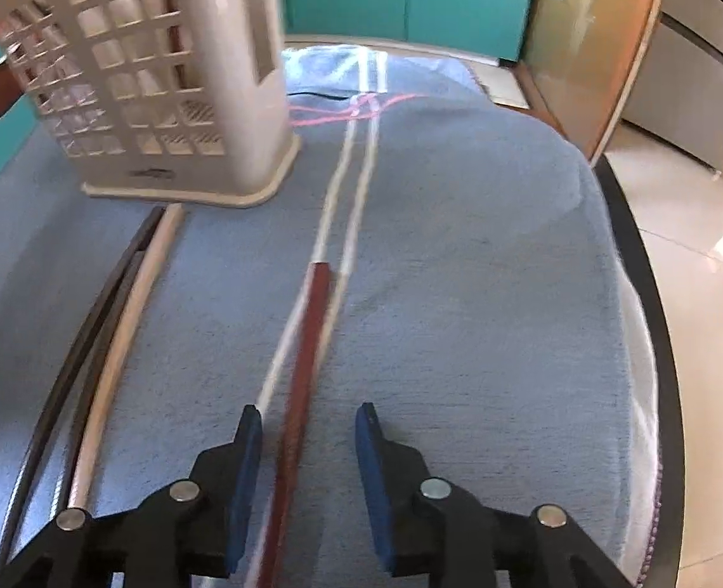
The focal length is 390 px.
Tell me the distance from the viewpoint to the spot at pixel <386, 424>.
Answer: Around 127 mm.
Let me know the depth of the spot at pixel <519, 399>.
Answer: Around 129 mm.
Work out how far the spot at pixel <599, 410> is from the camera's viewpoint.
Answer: Around 124 mm.
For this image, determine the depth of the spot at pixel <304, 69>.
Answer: Around 244 mm.
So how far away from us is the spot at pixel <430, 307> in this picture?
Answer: Around 150 mm.
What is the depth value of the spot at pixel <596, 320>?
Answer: Around 143 mm.
